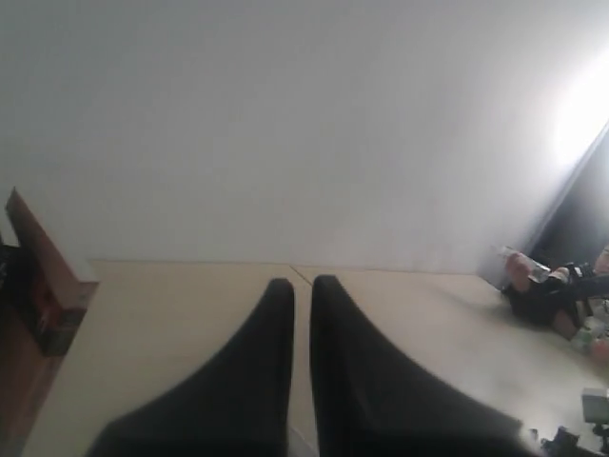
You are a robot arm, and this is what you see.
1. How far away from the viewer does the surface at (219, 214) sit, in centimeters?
Looks like 87.1 cm.
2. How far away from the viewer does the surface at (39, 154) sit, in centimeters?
Looks like 61.1 cm.
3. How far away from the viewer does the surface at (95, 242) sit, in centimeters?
Looks like 73.0 cm.
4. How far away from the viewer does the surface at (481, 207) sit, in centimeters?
Looks like 161.2 cm.
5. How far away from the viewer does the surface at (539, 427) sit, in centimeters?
Looks like 96.9 cm.
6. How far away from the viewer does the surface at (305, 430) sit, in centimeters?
Looks like 62.1 cm.
